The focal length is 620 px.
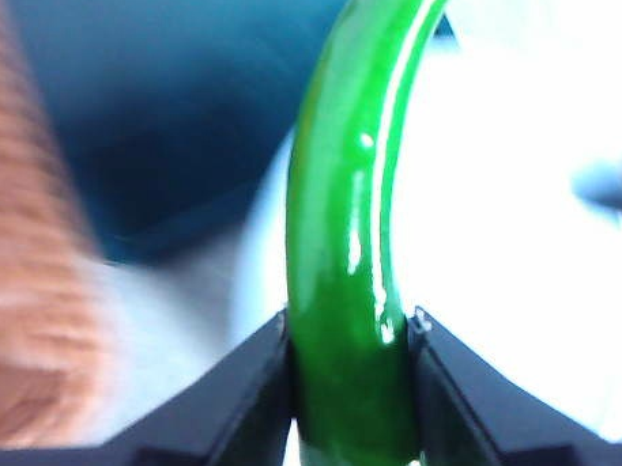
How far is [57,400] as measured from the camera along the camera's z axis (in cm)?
22.5

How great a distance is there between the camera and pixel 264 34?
1.171ft

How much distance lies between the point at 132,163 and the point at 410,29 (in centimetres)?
23.0

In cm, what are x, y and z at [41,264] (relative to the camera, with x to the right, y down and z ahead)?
(-10.0, 1.1, 24.0)

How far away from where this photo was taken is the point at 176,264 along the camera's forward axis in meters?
0.312

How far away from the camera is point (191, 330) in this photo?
0.311m

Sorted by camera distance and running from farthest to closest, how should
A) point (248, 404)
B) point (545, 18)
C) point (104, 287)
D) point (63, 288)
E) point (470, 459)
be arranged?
point (545, 18) > point (104, 287) > point (63, 288) > point (248, 404) > point (470, 459)

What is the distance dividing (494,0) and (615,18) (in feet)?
0.481

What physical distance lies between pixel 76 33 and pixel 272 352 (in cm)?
26.7

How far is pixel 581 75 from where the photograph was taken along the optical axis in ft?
1.600

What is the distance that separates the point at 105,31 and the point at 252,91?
3.15 inches

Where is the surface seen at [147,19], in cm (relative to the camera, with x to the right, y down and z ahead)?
(-8.5, -11.2, 32.7)

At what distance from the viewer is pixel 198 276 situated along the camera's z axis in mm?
316

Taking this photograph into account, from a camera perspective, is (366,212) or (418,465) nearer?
(418,465)

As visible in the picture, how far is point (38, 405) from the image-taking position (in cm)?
22.7

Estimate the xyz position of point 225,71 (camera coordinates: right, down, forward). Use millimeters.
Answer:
(-47, -90, 341)

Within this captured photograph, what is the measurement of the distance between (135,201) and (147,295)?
0.151ft

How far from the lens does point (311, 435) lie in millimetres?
83

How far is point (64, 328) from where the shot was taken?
0.236 m

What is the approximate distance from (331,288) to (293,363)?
0.045 feet

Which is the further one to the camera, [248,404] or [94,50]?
[94,50]

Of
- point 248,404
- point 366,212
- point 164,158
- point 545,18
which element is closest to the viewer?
point 248,404

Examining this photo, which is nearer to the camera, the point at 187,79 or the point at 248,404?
the point at 248,404
